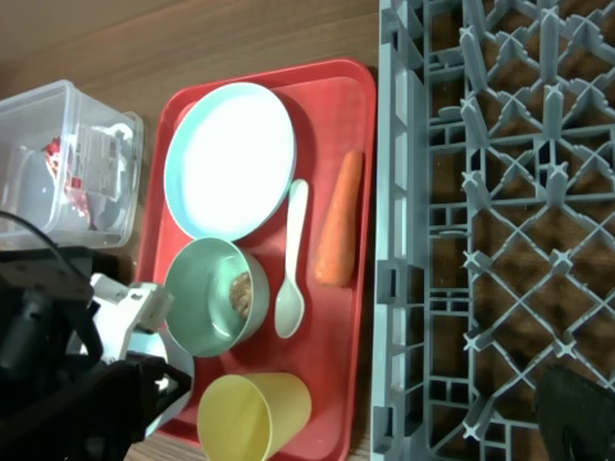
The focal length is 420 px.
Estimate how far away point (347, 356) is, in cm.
38.1
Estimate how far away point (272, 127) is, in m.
0.46
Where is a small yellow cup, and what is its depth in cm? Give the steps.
Position in the image: (241, 402)
Endpoints: (197, 416), (309, 416)
Apparent size = 309 - 197 = 112 px
Real size: about 9.6 cm
Distance from the camera = focal length * real size / apparent size = 420 * 9.6 / 112 = 36.0 cm
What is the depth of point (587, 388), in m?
0.08
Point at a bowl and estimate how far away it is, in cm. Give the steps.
Position in the image: (209, 327)
Endpoints: (217, 238), (217, 355)
Apparent size = 355 - 238 = 117 px
Real size: about 11.6 cm
Distance from the camera = focal length * real size / apparent size = 420 * 11.6 / 117 = 41.6 cm
